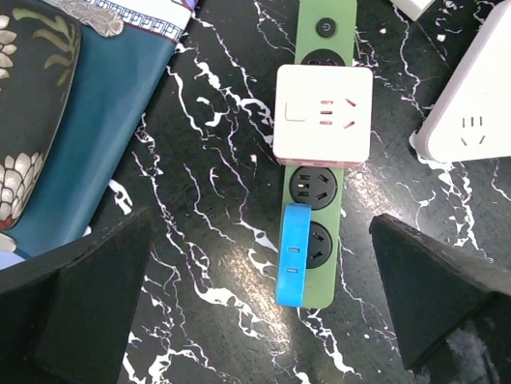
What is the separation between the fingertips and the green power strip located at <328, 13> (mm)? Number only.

212

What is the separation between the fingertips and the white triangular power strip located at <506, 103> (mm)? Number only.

228

